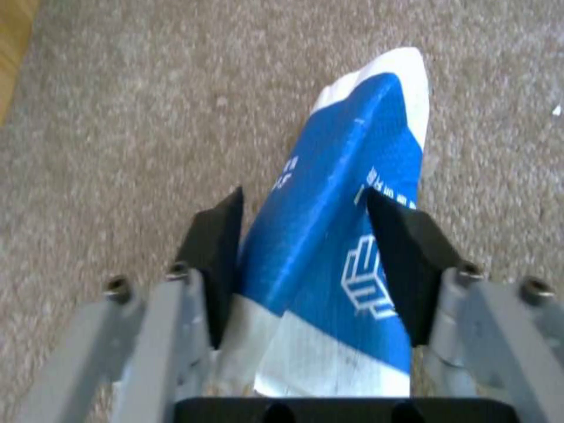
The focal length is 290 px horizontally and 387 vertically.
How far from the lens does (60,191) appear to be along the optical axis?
162 millimetres

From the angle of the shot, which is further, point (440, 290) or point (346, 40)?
point (346, 40)

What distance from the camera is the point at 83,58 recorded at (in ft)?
0.623

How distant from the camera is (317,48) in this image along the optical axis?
18.1 centimetres

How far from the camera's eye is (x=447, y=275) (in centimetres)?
7.9

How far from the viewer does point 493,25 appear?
17.9 centimetres

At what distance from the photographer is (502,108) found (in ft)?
0.529

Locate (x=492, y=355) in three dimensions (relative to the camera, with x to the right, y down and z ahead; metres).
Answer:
(0.049, 0.026, 0.066)

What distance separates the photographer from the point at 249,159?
16.1 centimetres

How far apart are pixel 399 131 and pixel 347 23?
0.084m

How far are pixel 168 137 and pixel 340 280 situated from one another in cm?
11.7

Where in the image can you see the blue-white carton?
(335, 236)

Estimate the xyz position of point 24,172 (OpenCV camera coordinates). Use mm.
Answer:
(-152, -17, 167)

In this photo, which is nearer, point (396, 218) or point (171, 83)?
point (396, 218)

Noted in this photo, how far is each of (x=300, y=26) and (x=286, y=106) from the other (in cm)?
4.8

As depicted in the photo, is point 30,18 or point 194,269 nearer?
point 194,269

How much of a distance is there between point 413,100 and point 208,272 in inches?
4.38

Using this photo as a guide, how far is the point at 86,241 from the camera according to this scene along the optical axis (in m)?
0.152
